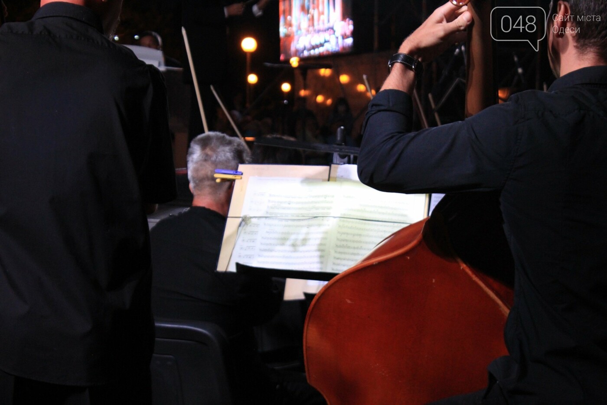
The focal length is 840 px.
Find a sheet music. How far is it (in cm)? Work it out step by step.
Location: (317, 222)
Opposite edges: (237, 235), (423, 209)
Size in the image = √((423 − 237)² + (235 − 209)²) = 188 px
Actual size ≈ 47.8 cm
Distance from the camera = focal length × actual size ÷ size in the image = 840 × 47.8 ÷ 188 = 213.6 cm
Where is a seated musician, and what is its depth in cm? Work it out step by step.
Location: (212, 287)
Opposite edges: (192, 141), (258, 402)
Size in the image = √((258 − 192)² + (402 − 141)²) = 269 px
Actual size ≈ 74.6 cm
Distance from the camera = focal length × actual size ÷ size in the image = 840 × 74.6 ÷ 269 = 233.0 cm
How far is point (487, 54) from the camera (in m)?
1.669
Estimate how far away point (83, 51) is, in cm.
166.9
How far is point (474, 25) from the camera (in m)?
1.641
